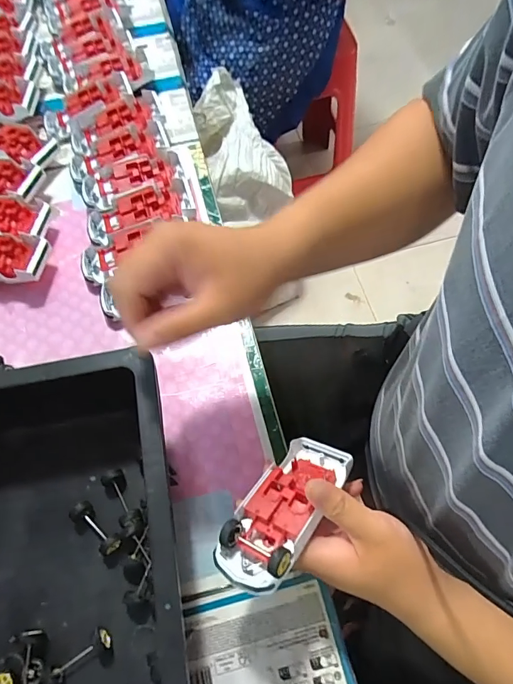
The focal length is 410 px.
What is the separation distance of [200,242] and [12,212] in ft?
1.162

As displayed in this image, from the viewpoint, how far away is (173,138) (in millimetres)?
598

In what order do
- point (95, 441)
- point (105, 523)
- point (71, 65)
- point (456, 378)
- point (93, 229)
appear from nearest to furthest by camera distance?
point (456, 378), point (105, 523), point (95, 441), point (93, 229), point (71, 65)

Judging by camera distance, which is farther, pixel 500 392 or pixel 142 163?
pixel 142 163

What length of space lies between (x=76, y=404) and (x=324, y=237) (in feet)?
0.958

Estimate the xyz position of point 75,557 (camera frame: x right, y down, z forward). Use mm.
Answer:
(-163, 197, 345)

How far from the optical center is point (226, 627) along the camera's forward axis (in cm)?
31.7

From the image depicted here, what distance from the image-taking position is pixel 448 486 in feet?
0.985

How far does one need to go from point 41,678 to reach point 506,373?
1.326 ft

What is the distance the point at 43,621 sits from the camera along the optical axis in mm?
318

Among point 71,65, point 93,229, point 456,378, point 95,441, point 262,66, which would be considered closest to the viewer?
point 456,378

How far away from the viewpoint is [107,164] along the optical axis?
545 millimetres

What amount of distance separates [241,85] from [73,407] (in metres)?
0.895

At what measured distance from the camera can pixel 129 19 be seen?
0.710 m

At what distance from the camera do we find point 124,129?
21.98 inches

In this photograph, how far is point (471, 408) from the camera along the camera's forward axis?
26.8 centimetres

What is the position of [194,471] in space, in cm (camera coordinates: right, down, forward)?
(-5.9, 12.8, 37.8)

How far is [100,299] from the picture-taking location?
0.466m

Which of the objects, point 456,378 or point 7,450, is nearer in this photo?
point 456,378

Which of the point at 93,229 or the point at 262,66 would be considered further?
the point at 262,66

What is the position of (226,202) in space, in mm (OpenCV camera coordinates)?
(-68, -306, 978)

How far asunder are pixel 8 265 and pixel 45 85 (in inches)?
14.12

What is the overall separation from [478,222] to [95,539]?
15.48 inches
